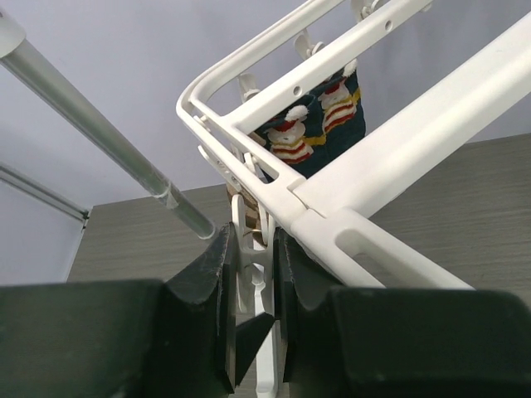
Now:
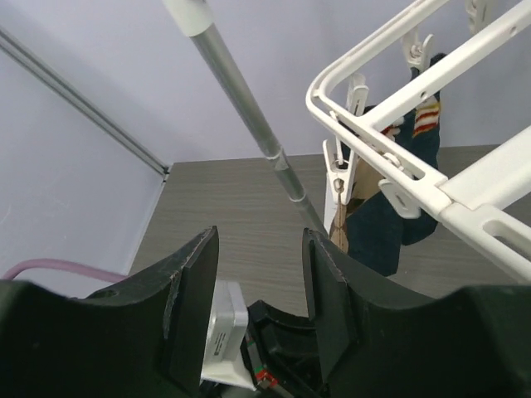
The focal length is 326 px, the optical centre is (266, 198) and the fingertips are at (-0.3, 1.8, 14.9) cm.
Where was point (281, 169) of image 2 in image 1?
[172, 207]
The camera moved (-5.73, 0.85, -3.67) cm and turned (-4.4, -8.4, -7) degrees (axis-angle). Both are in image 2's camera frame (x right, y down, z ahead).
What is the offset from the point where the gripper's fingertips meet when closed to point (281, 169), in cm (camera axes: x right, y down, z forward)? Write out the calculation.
In image 1: (172, 207)
Lens distortion: small
Corrected for the turn = (172, 207) rotated by (4.4, 8.4, 7) degrees = (223, 174)
Disparity in x = 223 − 281 = -58 px
Pixels from centre = 223 − 266 = -43 px
Depth = (focal length × move right − pixels from centre × move ahead) ÷ disparity = (326 × (-5.73) − (-43) × (-3.67)) ÷ (-58) = (-1867.98 − 157.81) ÷ (-58) = -2025.79 ÷ (-58) = 34.9 cm
Right of the camera = (x − centre x) × depth ÷ focal length = (281 − 266) × 34.9 ÷ 326 = 1.6 cm
Down from the camera = (y − centre y) × depth ÷ focal length = (169 − 198) × 34.9 ÷ 326 = -3.1 cm
Offset = (right, down, depth) − fingertips = (1.6, -3.1, 34.9) − (-0.3, 1.8, 14.9) = (1.9, -4.9, 20.0) cm
Is that point where the fingertips would close? no
